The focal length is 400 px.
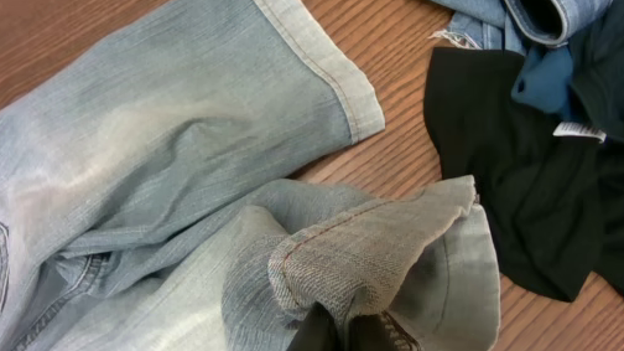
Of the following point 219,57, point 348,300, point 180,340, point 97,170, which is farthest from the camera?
point 219,57

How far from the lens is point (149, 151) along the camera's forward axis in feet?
1.090

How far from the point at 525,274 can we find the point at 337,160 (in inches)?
6.77

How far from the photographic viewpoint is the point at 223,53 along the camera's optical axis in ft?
1.203

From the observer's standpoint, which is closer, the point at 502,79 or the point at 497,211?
the point at 497,211

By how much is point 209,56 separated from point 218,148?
0.301 feet

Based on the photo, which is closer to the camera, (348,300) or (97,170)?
(348,300)

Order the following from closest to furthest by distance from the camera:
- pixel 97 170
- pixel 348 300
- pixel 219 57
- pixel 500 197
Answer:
pixel 348 300, pixel 500 197, pixel 97 170, pixel 219 57

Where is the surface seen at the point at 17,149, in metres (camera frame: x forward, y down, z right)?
(0.354, -0.022, -0.246)

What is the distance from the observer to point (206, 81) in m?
0.363

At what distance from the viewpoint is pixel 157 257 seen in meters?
0.323

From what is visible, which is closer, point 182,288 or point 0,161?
point 182,288

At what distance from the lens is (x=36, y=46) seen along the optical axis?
386mm

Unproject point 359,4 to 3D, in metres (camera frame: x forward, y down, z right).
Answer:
(0.364, -0.156, 0.044)

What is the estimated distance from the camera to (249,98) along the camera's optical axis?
35.1 centimetres

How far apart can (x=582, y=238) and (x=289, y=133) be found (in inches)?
9.31

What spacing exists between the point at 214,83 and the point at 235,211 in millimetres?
117

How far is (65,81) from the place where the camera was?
36.4cm

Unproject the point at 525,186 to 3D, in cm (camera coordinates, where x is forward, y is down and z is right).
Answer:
(28.4, 0.8, 15.7)

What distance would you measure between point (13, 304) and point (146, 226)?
12.0 centimetres

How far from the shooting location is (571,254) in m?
0.273

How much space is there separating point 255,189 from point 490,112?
0.201m

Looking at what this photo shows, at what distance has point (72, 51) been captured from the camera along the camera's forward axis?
382 mm
